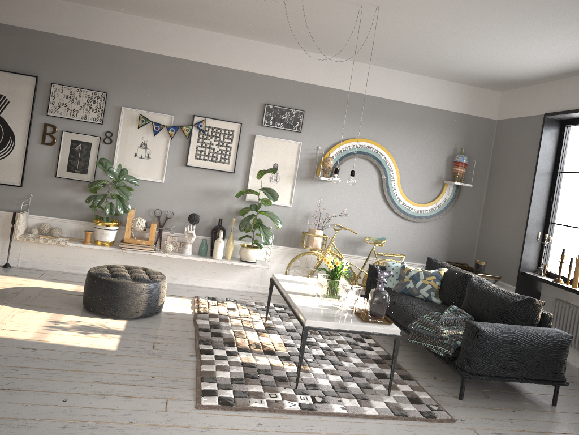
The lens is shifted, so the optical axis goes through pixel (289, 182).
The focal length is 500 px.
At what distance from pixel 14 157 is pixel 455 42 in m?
4.81

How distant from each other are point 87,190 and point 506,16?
15.1 ft

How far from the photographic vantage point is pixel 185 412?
9.70 ft

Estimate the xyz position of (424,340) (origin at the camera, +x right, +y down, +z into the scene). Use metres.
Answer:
(1.13, 1.32, 4.20)

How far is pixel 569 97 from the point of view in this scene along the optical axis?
544cm

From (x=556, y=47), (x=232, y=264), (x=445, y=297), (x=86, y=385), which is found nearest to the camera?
(x=86, y=385)

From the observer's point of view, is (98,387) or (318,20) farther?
(318,20)

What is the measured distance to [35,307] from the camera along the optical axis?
4.35m

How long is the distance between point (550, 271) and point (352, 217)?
2.32 m

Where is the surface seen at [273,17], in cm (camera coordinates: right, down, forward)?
(-16, -165, 499)

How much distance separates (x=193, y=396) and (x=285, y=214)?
319 centimetres

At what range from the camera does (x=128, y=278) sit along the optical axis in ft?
14.7

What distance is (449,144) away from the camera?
6.55 metres

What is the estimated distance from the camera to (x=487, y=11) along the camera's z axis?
13.0 feet

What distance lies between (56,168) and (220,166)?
5.96 feet

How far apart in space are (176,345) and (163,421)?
1197 mm

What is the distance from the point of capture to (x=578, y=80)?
533 cm

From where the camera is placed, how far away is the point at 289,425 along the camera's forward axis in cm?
300

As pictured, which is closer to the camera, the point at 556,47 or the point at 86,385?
the point at 86,385

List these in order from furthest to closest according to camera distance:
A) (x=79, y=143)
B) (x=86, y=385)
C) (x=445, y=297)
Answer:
(x=79, y=143) → (x=445, y=297) → (x=86, y=385)

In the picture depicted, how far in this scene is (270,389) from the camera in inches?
133

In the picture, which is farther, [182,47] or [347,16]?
[182,47]

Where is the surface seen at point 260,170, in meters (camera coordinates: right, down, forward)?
(-0.35, -0.16, 6.06)
